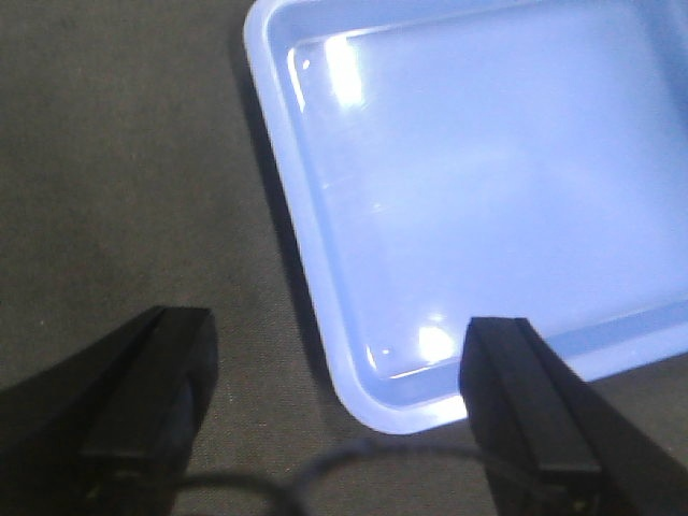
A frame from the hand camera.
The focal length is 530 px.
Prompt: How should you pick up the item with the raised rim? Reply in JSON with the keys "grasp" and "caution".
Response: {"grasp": "pinch the rim along one side with a finger inside and a finger outside", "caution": "keep it level and grip gently so the smooth plastic doesn't slip or tip"}

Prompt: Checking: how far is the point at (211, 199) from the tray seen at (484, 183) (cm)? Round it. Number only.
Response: 17

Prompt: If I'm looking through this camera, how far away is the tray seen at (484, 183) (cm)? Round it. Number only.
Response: 34

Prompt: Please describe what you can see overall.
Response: A pale blue, shiny tray with rounded corners lies at an angle on a dark grey-brown surface, and it looks empty in the part I can see. My dark gripper fingers reach in from the bottom of the view, with one of them overlapping the tray's near edge.

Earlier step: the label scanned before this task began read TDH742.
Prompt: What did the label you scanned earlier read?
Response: The label read TDH742.

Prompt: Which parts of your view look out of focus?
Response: The dark shapes along the bottom edge are blurry.

